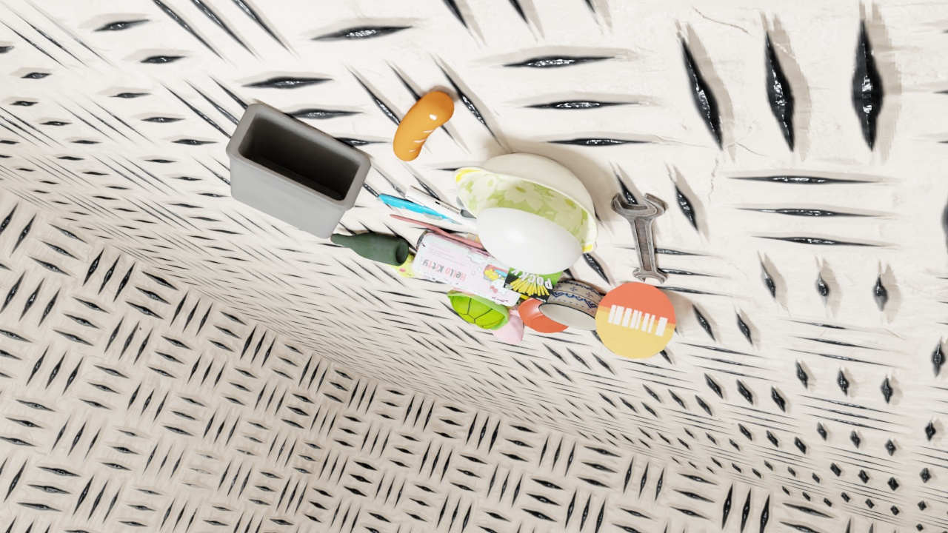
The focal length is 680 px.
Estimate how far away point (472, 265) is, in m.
1.18
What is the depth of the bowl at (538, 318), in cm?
130.7
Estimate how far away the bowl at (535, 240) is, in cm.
90.9
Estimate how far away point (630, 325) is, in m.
1.08
